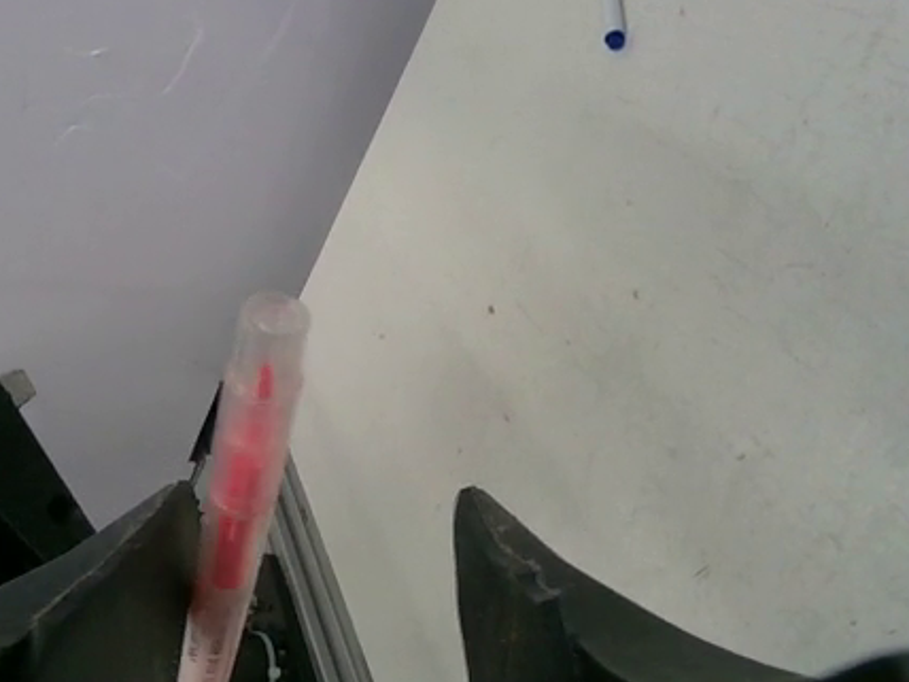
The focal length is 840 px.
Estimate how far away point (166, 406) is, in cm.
80.5
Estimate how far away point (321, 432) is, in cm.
61.6
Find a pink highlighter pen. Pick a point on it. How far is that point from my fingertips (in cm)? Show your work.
Where the fingertips would meet: at (324, 506), depth ≈ 14.9 cm
Pink highlighter pen: at (262, 385), depth ≈ 12.2 cm
Forward = object depth - fingertip depth = 12.2 - 14.9 = -2.7 cm
Right of the fingertips ≈ -0.8 cm
Down from the fingertips ≈ -2.1 cm
Straight-line distance = √(forward² + right² + down²) = √((-2.7)² + (-0.8)² + (-2.1)²) = 3.5 cm
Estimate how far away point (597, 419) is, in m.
0.37
